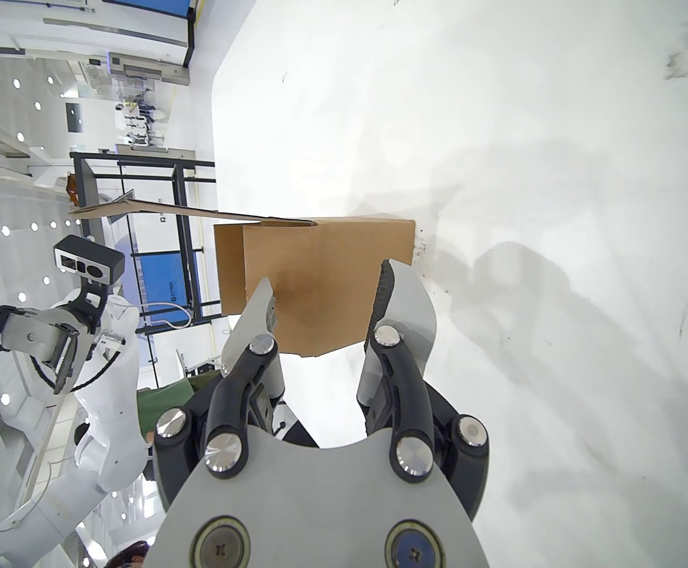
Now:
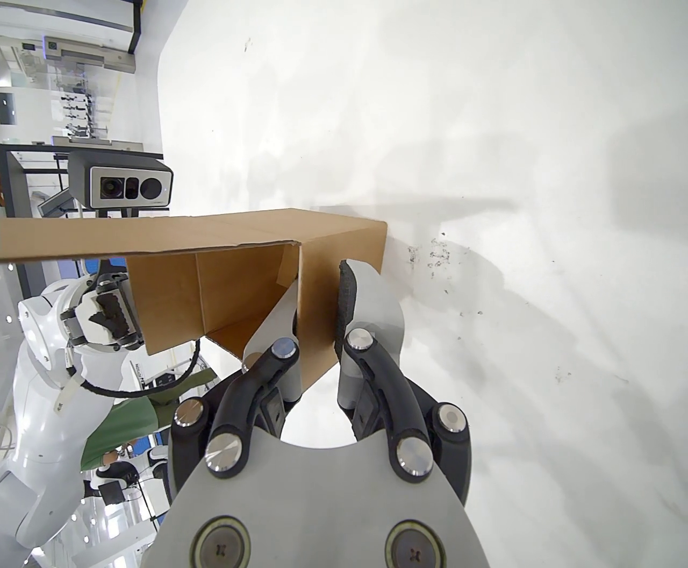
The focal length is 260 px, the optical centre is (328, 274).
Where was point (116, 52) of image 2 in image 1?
[173, 66]
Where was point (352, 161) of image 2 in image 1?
[368, 173]
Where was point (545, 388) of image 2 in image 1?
[504, 349]
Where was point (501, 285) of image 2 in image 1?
[472, 268]
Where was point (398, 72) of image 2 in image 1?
[401, 106]
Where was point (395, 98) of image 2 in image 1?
[399, 125]
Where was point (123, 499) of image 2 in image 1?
hidden
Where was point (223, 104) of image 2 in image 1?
[270, 124]
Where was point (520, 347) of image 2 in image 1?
[486, 317]
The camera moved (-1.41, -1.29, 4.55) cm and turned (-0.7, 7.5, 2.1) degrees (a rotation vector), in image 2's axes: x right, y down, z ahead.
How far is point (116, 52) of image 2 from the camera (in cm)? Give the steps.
In image 1: (173, 66)
Lens distortion: too large to triangulate
Estimated depth ≈ 260.8 cm
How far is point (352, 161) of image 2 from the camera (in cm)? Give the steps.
In image 1: (368, 173)
Lens distortion: small
Corrected for the turn = (368, 173) rotated by (0.7, -7.5, -2.1) degrees = (330, 170)
Shift in x = 330 - 352 = -22 px
Pixels from centre = 330 - 328 = 2 px
Depth = (focal length × move right - pixels from centre × move ahead) / shift = (260 × (-1.41) - 2 × 4.55) / (-22) = (-366.6 - 9.1) / (-22) = -375.7 / (-22) = 17.1 cm
